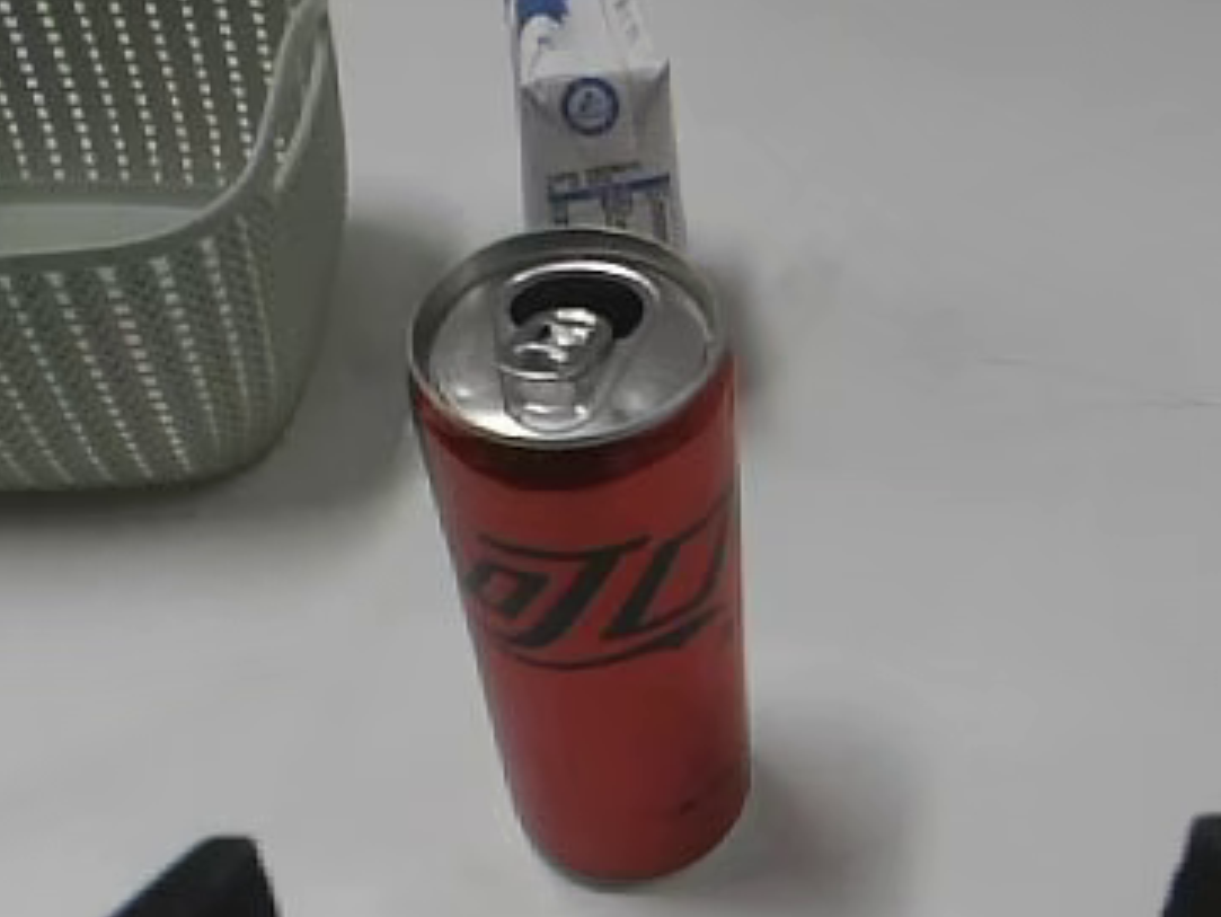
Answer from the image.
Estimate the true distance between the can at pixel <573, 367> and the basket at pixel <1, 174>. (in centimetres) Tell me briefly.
About 36.4 cm.
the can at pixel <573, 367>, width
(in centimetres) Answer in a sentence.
It's about 5.0 cm across.
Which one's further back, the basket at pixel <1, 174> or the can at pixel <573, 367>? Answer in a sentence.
The basket is more distant.
